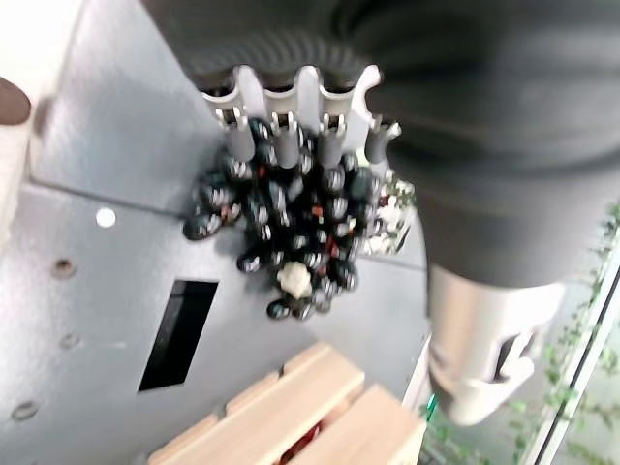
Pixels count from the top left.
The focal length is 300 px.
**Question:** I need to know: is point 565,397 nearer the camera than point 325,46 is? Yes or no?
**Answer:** no

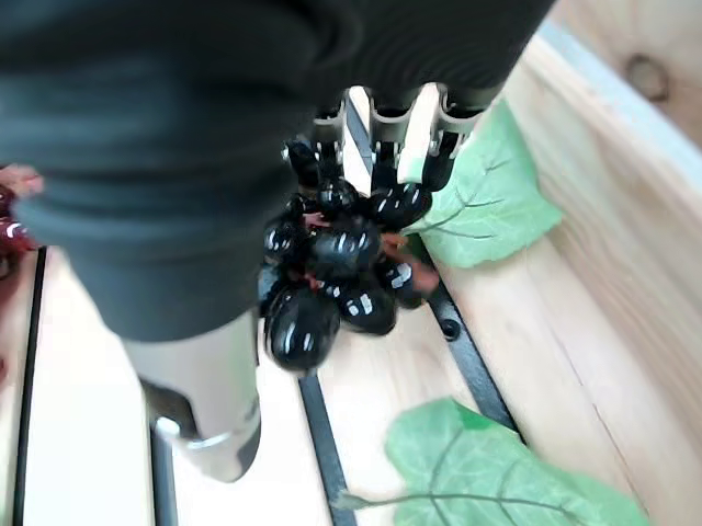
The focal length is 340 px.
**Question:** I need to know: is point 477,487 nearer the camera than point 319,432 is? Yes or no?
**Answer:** yes

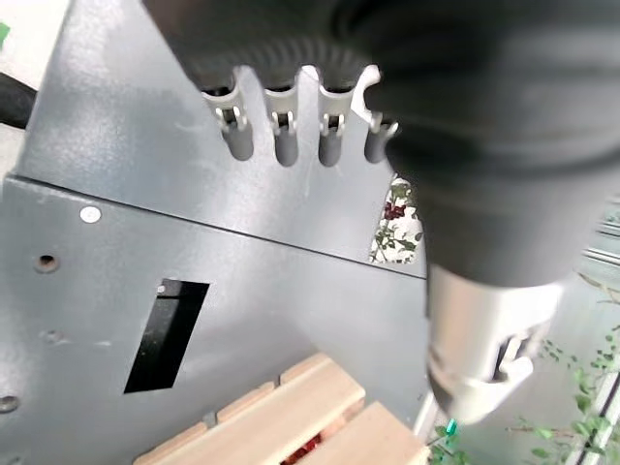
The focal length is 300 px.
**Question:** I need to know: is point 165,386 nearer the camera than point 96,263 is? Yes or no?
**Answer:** no

